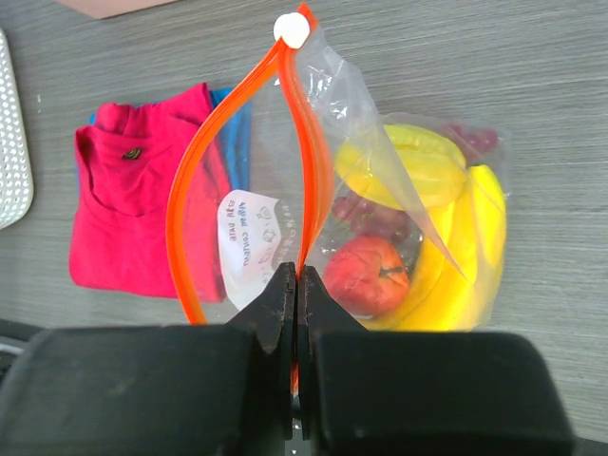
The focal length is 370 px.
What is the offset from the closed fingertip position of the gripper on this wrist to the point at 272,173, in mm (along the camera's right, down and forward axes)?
(-32, -75, 244)

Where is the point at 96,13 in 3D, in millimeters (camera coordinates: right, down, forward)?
(-259, -265, 457)

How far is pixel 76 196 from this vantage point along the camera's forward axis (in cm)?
50.5

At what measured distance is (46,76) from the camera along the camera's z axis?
0.52 metres

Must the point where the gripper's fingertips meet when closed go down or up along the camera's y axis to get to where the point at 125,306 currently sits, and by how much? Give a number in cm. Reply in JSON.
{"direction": "down", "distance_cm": 8.4}

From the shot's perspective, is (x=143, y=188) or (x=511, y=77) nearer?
(x=511, y=77)

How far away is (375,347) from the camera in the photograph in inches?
1.34

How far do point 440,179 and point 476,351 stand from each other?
9.92 inches

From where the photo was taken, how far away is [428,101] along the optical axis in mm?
332

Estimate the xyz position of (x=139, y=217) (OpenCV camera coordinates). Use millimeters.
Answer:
(-183, -12, 407)

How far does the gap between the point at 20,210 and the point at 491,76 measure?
612 mm

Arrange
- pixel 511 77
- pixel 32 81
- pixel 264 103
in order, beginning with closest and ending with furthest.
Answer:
1. pixel 511 77
2. pixel 264 103
3. pixel 32 81

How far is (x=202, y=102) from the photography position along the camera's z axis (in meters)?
0.37

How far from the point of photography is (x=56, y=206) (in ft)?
1.71

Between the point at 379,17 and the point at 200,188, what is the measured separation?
9.52 inches

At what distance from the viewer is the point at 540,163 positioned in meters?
0.30

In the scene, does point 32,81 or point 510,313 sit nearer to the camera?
point 510,313

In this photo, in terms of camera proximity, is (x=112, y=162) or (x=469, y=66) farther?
(x=112, y=162)

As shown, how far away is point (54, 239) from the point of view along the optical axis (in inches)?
20.74

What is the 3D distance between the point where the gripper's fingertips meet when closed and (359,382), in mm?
118

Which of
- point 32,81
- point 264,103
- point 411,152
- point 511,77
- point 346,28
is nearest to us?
point 411,152

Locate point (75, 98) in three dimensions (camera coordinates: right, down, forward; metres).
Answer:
(-0.312, -0.176, 0.500)

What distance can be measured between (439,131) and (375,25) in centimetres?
11.9

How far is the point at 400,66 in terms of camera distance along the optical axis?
0.34 metres

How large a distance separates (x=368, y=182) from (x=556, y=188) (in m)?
0.15

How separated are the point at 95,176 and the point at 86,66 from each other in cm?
18.2

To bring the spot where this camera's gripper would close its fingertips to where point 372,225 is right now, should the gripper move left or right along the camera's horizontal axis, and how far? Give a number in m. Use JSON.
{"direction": "right", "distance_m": 0.060}
